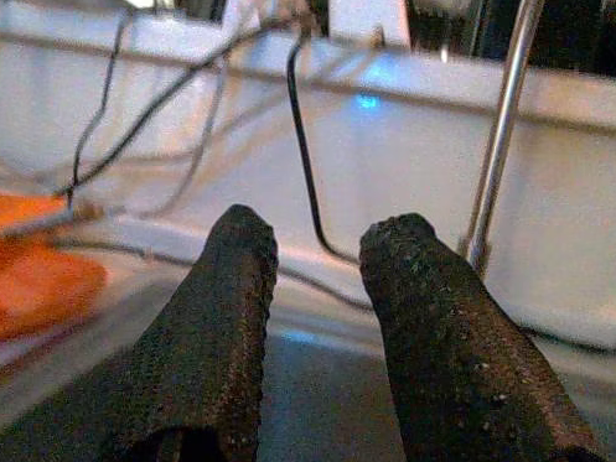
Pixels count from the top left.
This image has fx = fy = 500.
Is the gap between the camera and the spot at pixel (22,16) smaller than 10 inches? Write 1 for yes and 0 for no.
0
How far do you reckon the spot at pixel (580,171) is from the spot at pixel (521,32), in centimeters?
14.0 centimeters
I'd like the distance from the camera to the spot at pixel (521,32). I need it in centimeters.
37.1 centimeters
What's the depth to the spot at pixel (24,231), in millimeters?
272 millimeters
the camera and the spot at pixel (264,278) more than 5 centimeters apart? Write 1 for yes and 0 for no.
1
